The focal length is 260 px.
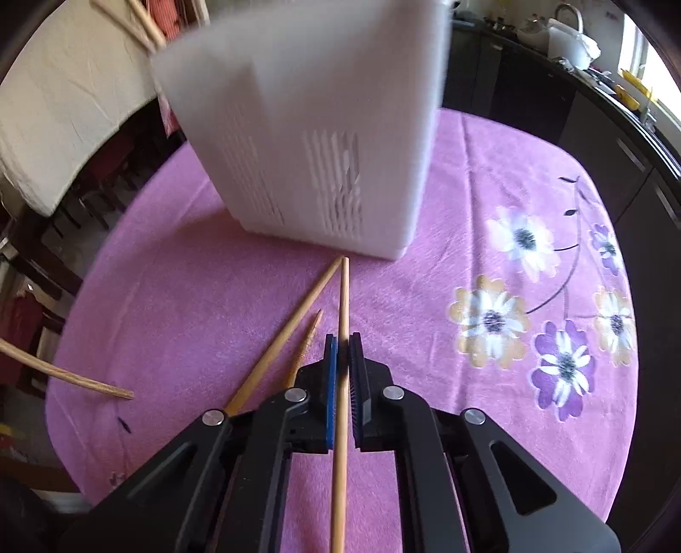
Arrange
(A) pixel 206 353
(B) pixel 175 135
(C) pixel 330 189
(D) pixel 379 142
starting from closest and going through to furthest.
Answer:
(D) pixel 379 142 < (C) pixel 330 189 < (A) pixel 206 353 < (B) pixel 175 135

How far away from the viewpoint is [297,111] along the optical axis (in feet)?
0.295

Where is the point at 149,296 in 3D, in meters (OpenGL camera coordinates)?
(-0.162, -0.014, -0.183)

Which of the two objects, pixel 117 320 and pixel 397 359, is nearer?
pixel 397 359

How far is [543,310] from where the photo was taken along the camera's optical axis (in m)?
0.144

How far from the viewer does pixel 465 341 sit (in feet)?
0.471

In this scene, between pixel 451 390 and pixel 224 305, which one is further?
pixel 224 305

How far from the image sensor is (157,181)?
27.1 cm

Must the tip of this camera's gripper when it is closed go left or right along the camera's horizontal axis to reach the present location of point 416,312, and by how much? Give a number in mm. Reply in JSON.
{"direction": "right", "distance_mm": 47}

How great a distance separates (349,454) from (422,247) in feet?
0.467

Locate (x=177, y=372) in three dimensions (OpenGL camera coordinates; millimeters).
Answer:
(-112, -64, -150)

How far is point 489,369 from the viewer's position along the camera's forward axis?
0.437ft

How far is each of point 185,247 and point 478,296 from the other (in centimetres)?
23.6

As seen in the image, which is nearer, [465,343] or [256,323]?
[465,343]

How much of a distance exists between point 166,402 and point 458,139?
37.1cm

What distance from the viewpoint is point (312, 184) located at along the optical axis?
129 mm

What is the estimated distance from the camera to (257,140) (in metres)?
0.110

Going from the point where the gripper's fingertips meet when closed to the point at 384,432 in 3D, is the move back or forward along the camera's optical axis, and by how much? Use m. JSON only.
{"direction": "back", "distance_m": 0.061}

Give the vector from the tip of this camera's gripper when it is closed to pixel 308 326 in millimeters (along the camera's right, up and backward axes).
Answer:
(-19, 8, -30)

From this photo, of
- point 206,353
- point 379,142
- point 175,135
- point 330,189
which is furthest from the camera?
point 175,135

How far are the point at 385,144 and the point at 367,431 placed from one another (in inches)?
4.07

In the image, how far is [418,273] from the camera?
169mm

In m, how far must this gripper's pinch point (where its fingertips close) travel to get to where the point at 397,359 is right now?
0.037

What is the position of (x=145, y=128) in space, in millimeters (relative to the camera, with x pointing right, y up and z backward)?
(-1368, 1084, -1244)

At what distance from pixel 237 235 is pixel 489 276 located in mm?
195

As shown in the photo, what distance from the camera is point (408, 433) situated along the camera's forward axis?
0.202 feet

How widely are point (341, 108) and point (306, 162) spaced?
0.037 metres
